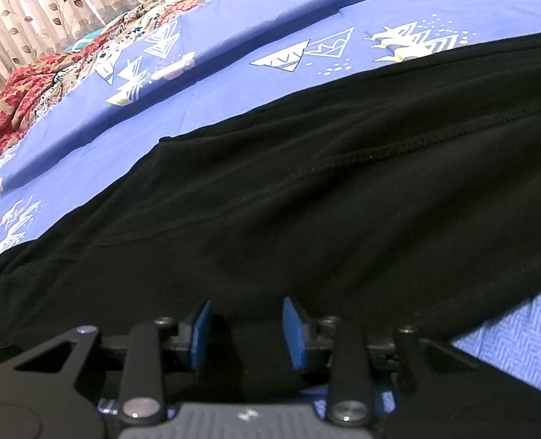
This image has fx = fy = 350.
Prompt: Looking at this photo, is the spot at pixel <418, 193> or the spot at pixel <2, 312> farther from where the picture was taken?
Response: spot at pixel <2, 312>

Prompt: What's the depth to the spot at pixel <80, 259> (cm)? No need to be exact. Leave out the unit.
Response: 26

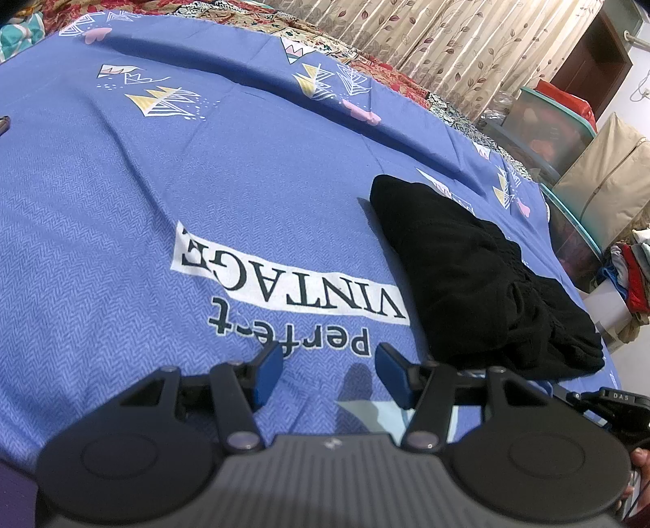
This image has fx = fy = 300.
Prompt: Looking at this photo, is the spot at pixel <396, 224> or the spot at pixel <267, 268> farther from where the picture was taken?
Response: spot at pixel <396, 224>

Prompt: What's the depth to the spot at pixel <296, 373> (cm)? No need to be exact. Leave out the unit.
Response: 14

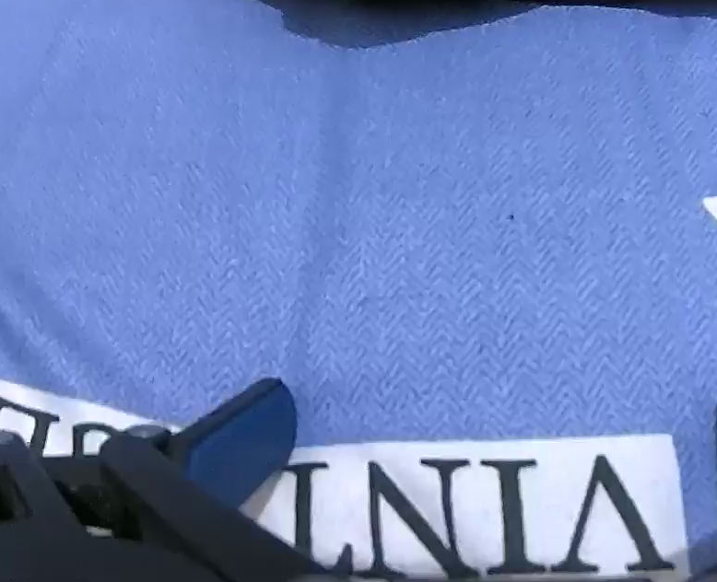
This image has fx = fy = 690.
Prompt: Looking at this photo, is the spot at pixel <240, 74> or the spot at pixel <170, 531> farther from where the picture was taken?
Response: spot at pixel <240, 74>

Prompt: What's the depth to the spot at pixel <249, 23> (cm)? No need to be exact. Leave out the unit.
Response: 20

